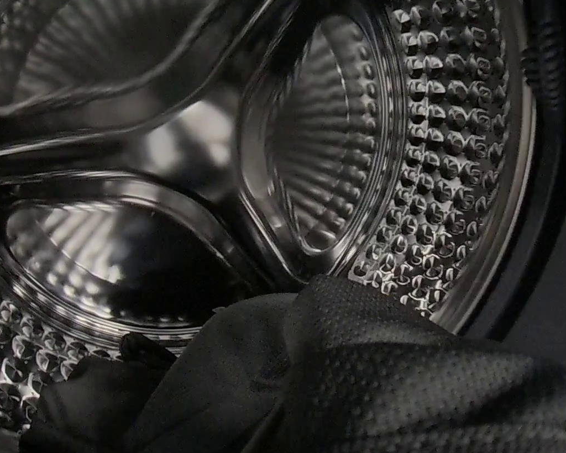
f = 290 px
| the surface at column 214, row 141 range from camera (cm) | 25.8 |
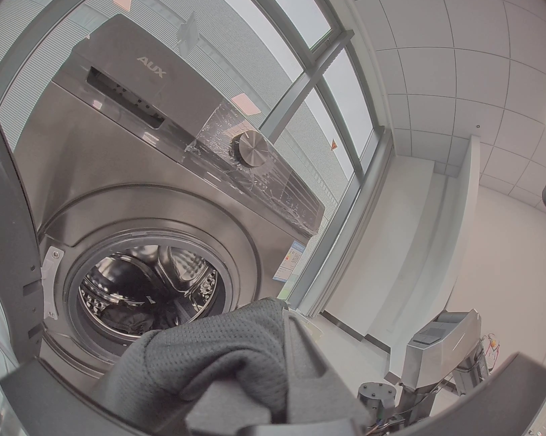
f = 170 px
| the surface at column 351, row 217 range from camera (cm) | 212.7 |
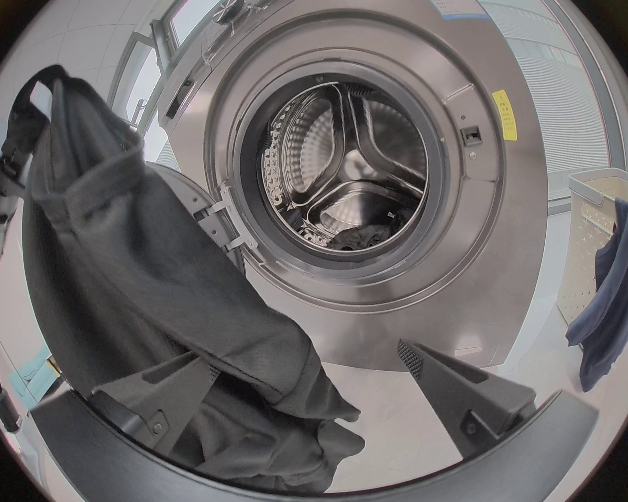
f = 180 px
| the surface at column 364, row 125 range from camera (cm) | 38.9 |
